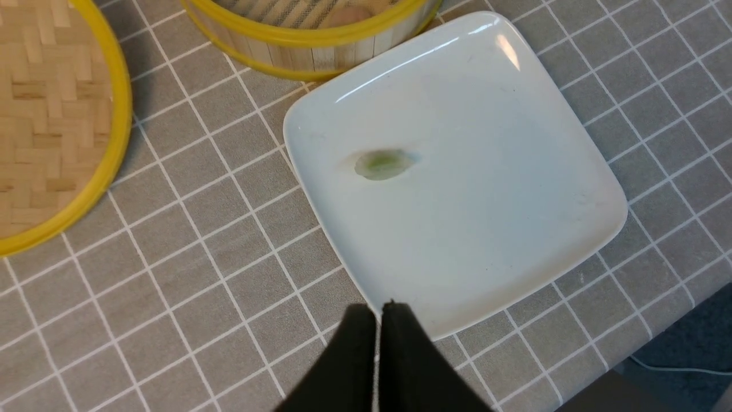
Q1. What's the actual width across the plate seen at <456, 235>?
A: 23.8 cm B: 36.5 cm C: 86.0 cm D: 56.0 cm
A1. A: 23.8 cm

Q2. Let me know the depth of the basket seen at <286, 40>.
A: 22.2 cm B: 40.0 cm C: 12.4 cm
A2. B: 40.0 cm

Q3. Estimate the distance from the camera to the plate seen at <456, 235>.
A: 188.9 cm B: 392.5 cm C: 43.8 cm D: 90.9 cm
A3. C: 43.8 cm

